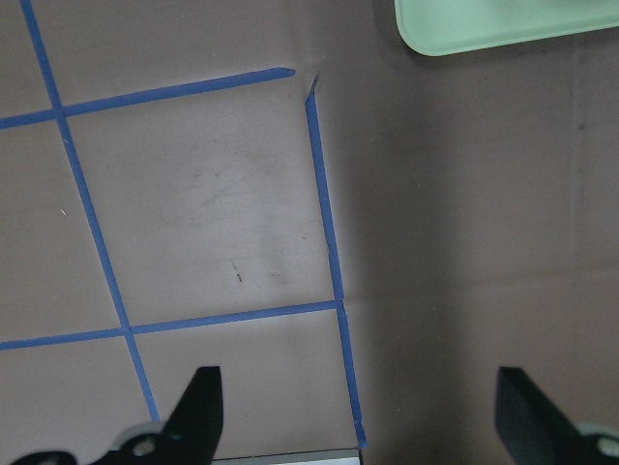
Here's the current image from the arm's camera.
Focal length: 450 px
distance camera to point (382, 338): 49 centimetres.
point (48, 193) depth from viewpoint: 46 centimetres.
point (588, 362) camera distance: 49 centimetres.
farther-by point (97, 431) vs point (220, 389): 40 centimetres.
farther item, point (229, 279) vs point (552, 119): Point (229, 279).
distance from point (552, 119) to point (229, 279): 35 centimetres.
